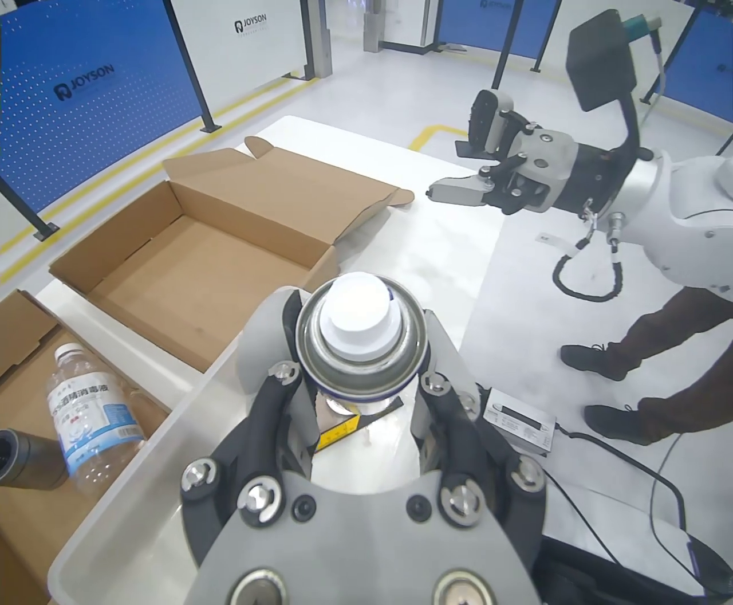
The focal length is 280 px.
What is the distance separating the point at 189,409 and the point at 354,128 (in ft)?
8.740

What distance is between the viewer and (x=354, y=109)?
98.69 inches

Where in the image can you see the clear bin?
[183, 435]

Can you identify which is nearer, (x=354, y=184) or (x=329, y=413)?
(x=329, y=413)

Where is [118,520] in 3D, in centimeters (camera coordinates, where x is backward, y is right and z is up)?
(-19.2, -18.8, -15.8)

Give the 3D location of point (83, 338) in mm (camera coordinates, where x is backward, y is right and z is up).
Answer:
(-343, -371, -31)

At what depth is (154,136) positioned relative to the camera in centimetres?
201.4

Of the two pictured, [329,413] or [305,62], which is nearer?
[329,413]

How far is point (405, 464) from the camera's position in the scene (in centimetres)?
29.0

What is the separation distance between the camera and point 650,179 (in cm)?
19.2

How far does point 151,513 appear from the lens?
23.0 cm

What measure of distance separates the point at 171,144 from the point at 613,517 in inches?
127.65

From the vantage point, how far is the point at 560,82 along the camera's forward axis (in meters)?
3.121

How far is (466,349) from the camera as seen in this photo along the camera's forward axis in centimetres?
115.5

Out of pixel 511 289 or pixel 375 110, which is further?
pixel 375 110

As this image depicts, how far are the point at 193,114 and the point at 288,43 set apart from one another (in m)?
1.293

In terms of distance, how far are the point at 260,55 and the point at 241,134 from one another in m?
0.919

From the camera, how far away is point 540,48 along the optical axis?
3133 mm
